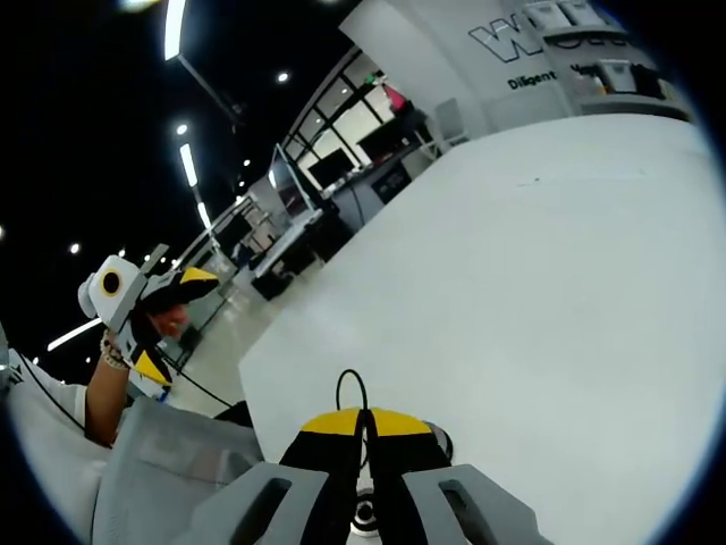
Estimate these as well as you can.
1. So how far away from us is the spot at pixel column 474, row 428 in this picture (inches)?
5.5
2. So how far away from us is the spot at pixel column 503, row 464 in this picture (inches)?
4.1
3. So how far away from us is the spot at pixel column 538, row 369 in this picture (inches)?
5.5
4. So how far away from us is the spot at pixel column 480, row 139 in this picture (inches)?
30.3
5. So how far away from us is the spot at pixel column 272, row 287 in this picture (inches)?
145.9
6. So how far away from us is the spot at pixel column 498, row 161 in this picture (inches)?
18.8
